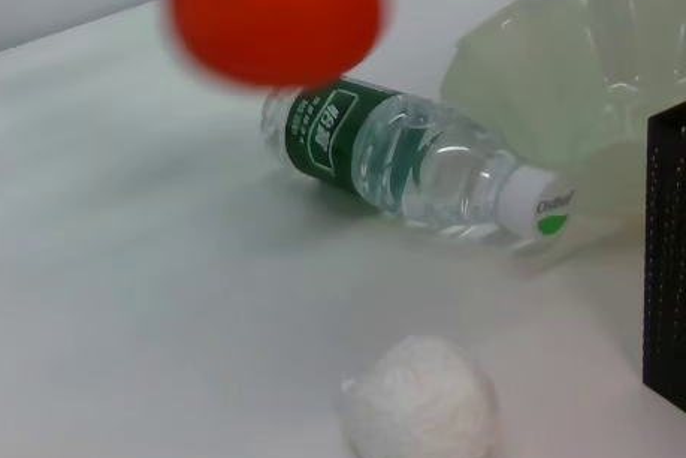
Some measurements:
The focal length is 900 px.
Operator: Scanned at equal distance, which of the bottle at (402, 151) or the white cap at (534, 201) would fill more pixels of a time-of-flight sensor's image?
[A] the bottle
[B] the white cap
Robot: A
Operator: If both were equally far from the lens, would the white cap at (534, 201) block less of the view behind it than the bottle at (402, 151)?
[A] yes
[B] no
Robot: A
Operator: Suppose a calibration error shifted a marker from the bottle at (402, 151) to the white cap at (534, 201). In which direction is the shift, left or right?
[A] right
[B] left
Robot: A
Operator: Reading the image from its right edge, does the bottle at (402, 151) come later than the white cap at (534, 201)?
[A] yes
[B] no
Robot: A
